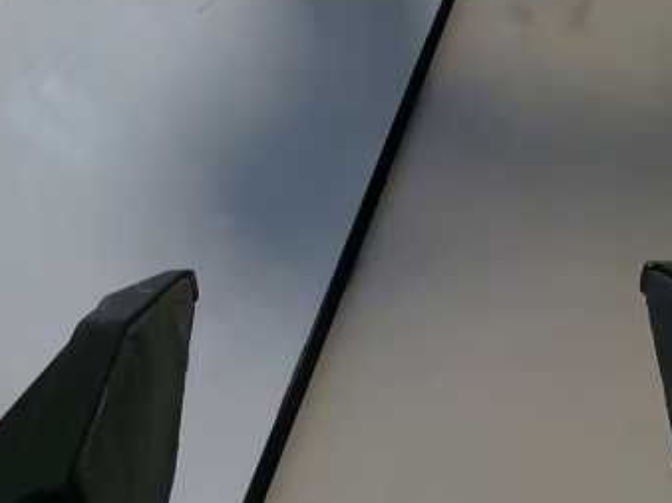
- camera distance: the spot at pixel (511, 18) less than the spot at pixel (315, 160)? Reply YES or NO.
- NO
- What's the depth to the spot at pixel (225, 331)? Report lengths in cm. Reply in plain English.
- Maybe 10.1 cm.
- camera to the spot at pixel (565, 311) distance pls
Report lengths in cm. Reply in plain English.
- I'd say 11.4 cm.
- How much more depth does the spot at pixel (641, 120) have than the spot at pixel (498, 430)? Report lengths in cm. Reply in plain English.
- The spot at pixel (641, 120) is 3.1 cm farther back.
- How far back from the lens is the spot at pixel (605, 6)? Report lengths in cm. Reply in plain English.
- About 15.3 cm from the camera.
- Please give distance of the spot at pixel (641, 120) from the spot at pixel (225, 331). Report lengths in cm. Reply in plain English.
- 8.2 cm or so.
